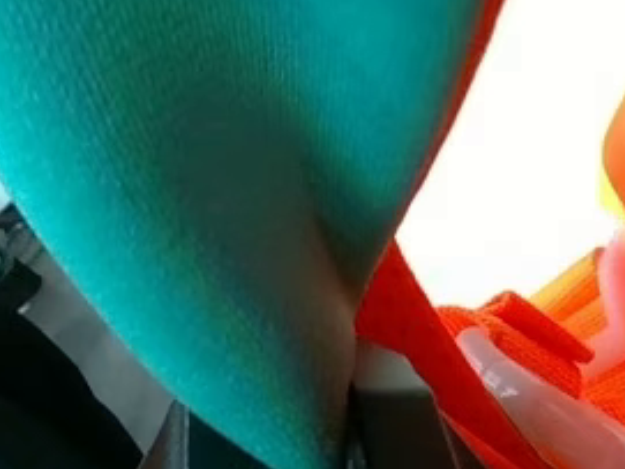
- What is the direct line distance between the point at <227, 204> and the teal shoulder strap at pixel <178, 86>, in cm? No need to be exact. Just the number.
= 1
- How far is the teal shoulder strap at pixel <178, 86> from where the picture was taken, in cm? No need to be exact. Just the number.
= 6
- Could you check if the point at <227, 204> is closer to the camera than 13 cm?
= yes
- what depth is the point at <257, 396> at
(Unit: cm) No need to be exact. Just the number.
= 7
- So how far away from us is the point at <480, 433> in this picture, in cm? No need to be exact. Just the number.
= 12
- What is the distance between the camera and the point at <561, 442>, in cm? No need to be exact. Just the number.
= 12
- What is the true 3D distance from the point at <480, 433> to the point at <264, 255>, in cm? No need to be exact. Just the number.
= 6
- Where along the depth axis is the point at <503, 435>, counting from the camera, in cm? No need to be exact. Just the number.
= 12
